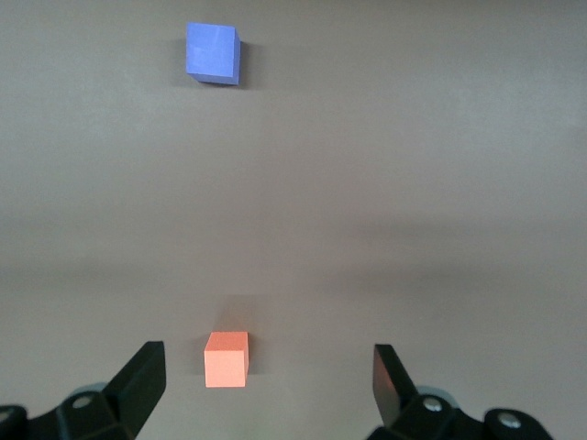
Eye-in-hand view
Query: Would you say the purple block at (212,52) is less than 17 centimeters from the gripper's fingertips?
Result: No.
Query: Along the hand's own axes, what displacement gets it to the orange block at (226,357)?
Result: Left: 9.2 centimeters, down: 19.0 centimeters, forward: 35.6 centimeters.
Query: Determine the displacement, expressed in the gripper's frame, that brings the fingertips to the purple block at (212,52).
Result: Left: 9.2 centimeters, up: 23.9 centimeters, forward: 31.4 centimeters.
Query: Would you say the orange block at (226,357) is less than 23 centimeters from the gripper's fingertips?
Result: No.
